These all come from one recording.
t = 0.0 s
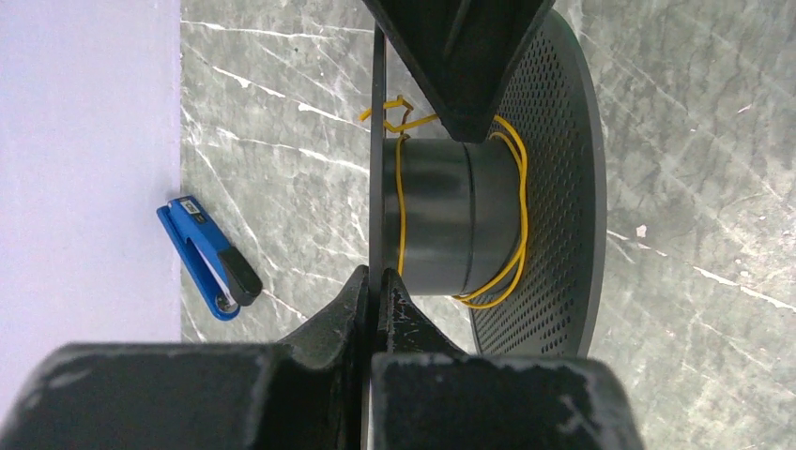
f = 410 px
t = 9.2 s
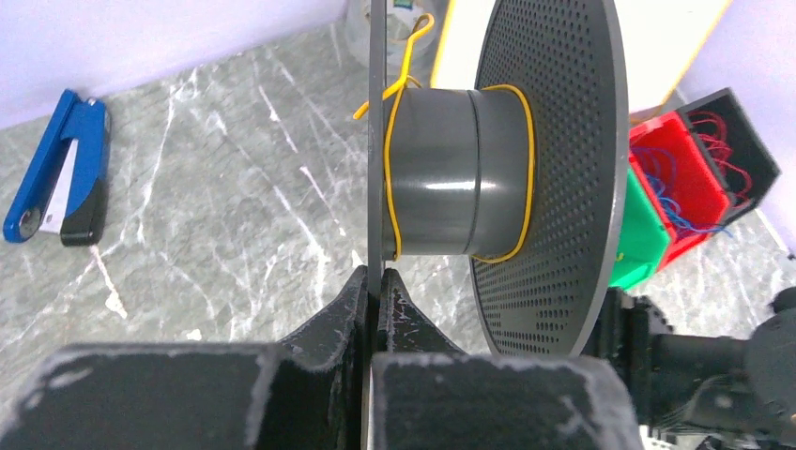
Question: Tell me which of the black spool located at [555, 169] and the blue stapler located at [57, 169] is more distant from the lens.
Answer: blue stapler

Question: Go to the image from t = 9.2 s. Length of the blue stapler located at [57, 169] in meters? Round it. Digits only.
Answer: 0.13

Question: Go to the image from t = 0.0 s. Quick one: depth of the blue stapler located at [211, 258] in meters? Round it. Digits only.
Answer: 0.45

